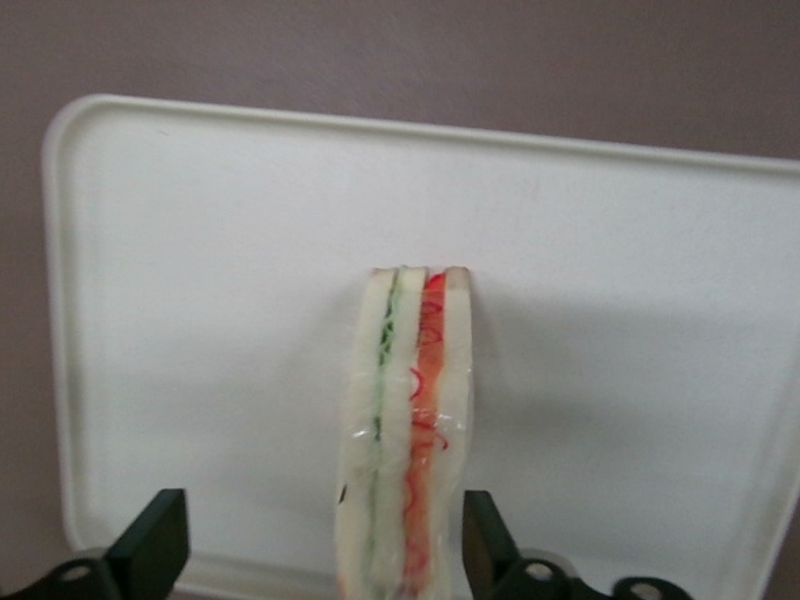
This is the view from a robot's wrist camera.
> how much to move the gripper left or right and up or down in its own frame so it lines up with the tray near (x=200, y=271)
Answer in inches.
Left: 2.9 inches; up: 2.6 inches.
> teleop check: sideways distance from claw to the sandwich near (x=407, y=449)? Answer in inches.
Right: 1.1 inches.
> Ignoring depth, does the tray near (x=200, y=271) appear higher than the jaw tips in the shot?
Yes.
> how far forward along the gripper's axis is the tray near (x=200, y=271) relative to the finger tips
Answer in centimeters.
12.1 centimeters.
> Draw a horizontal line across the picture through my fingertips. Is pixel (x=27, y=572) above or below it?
Below.
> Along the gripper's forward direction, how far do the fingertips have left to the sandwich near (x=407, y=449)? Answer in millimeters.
38 millimeters.
